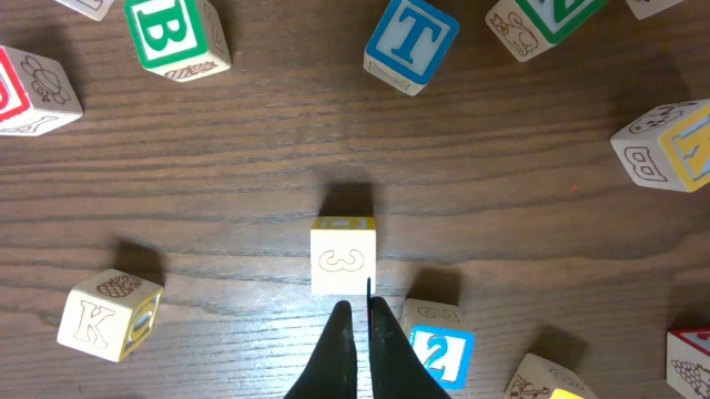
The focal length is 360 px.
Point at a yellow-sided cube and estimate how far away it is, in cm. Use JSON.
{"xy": [661, 144], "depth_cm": 15.2}
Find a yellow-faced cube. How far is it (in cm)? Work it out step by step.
Position in the image: (107, 325)
Endpoints: (68, 300), (152, 328)
Size in the image = √((152 - 68)² + (328 - 300)²) = 89 px
Physical size ≈ 4.2 cm
Distance from the camera = focal length · physical size / size in the image = 360 · 4.2 / 89 = 17.0 cm
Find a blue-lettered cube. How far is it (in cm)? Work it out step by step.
Position in the image: (415, 32)
Endpoints: (378, 26), (439, 61)
Size in the image = √((439 - 378)² + (61 - 26)²) = 70 px
Physical size ≈ 2.9 cm
Distance from the camera = focal length · physical size / size in the image = 360 · 2.9 / 70 = 14.9 cm
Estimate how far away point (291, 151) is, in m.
0.18
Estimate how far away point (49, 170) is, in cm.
18.7
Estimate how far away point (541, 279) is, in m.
0.19
